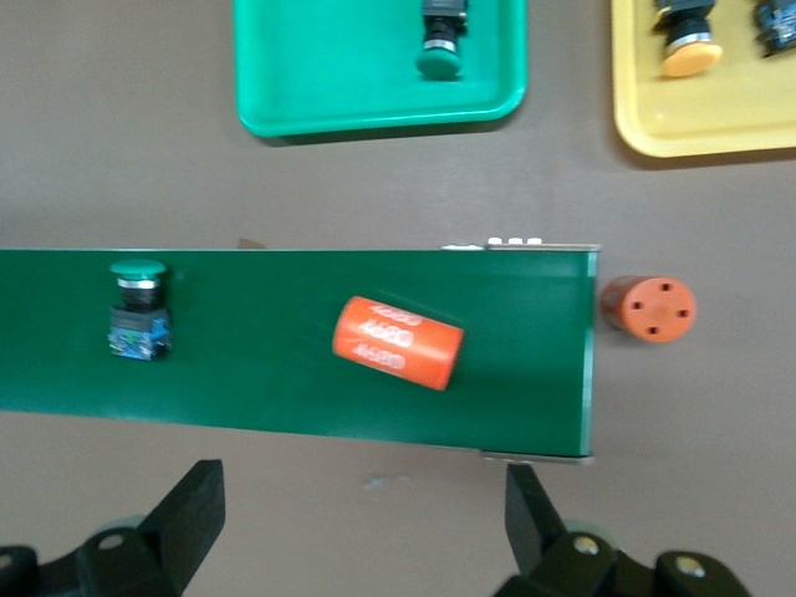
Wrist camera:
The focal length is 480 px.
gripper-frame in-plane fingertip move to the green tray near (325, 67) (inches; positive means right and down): -2.2, -9.4
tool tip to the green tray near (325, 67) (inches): 15.3
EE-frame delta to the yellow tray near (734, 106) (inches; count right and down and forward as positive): 10.9, -7.4, 9.2
